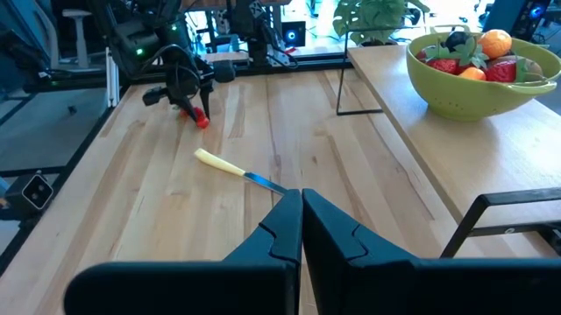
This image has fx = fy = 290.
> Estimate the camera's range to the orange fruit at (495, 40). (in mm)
289
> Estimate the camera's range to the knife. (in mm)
513
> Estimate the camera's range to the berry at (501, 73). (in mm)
274
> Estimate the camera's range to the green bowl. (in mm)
286
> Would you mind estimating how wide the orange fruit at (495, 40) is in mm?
31
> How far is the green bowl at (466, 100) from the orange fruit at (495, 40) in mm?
70
